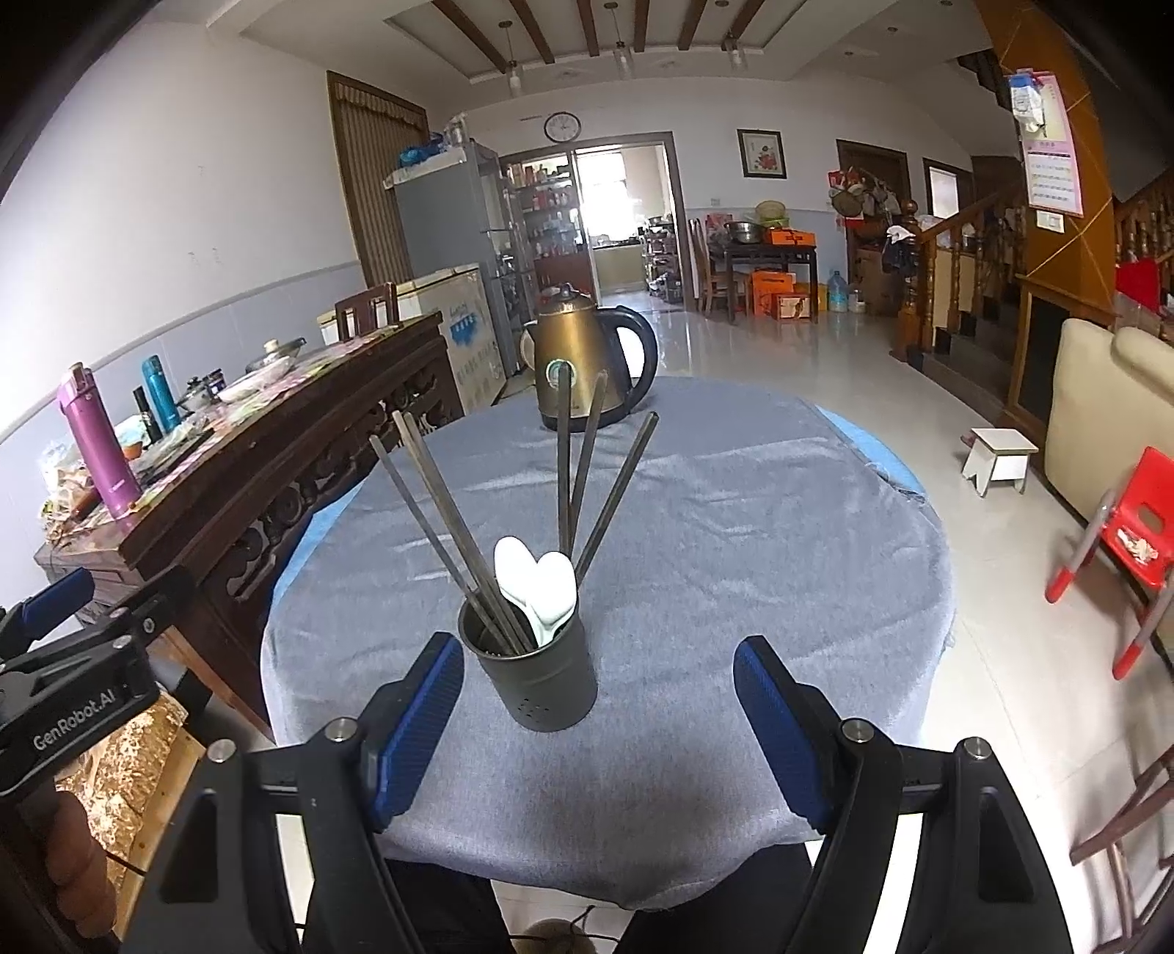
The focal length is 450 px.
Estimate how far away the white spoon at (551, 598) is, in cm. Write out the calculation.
Physical span: about 2.9 cm
Opposite edges: (529, 598), (577, 598)
Apparent span = 577 - 529 = 48 px
Depth = focal length * physical span / apparent span = 450 * 2.9 / 48 = 27.2 cm
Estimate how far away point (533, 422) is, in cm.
78.6
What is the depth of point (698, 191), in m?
3.63
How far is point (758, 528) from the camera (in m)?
0.46
